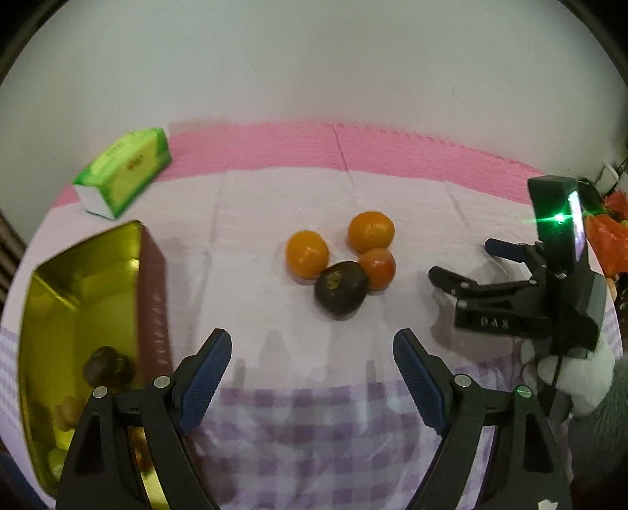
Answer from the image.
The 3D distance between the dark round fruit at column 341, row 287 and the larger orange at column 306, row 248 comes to 1.5 inches.
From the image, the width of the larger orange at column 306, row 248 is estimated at 1.3 inches.
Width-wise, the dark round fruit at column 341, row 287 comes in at 1.5 inches.
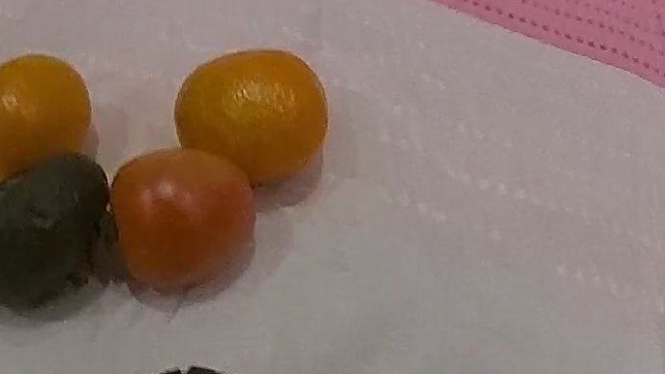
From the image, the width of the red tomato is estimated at 1.2 inches.
